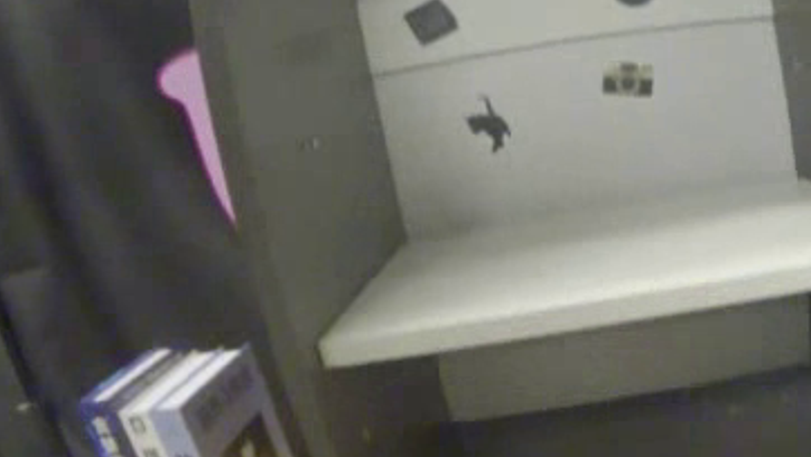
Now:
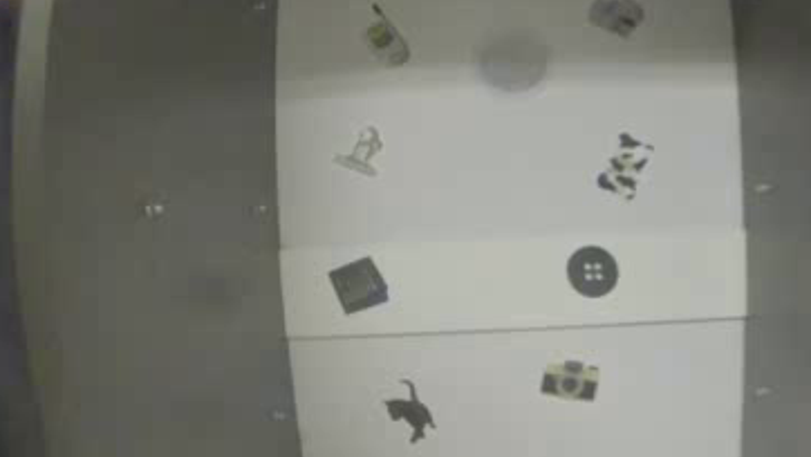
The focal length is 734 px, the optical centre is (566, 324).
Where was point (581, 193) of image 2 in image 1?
out of view
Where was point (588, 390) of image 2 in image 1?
[645, 87]
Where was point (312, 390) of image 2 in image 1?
[398, 118]
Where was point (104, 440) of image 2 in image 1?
[245, 52]
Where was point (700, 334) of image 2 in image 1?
[735, 32]
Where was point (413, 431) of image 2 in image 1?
[492, 141]
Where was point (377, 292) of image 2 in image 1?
[447, 24]
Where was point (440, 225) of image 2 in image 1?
out of view
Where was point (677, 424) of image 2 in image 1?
[729, 117]
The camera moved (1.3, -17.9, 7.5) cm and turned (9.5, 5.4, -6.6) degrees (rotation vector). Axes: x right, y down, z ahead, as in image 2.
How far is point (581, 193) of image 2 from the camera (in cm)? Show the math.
Same point in image 1: out of view, so can't triangulate
Estimated depth ≈ 54.0 cm
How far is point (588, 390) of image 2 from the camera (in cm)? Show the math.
Same point in image 1: (645, 87)
Lens distortion: too large to triangulate
Estimated depth ≈ 55.7 cm
